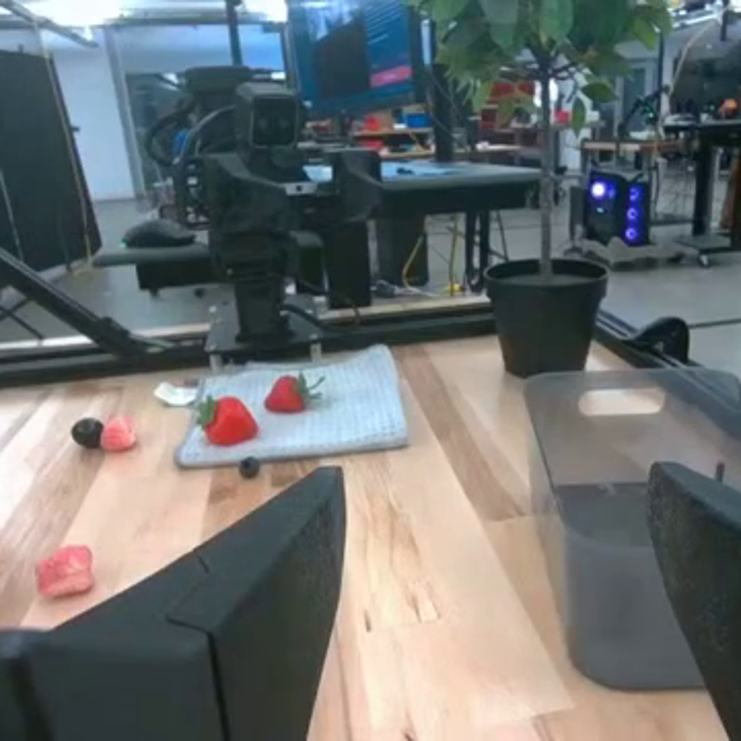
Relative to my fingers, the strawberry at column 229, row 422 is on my left.
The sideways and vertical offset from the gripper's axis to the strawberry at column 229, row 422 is 168mm left and 162mm down.
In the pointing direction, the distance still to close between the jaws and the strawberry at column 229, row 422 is 375mm.
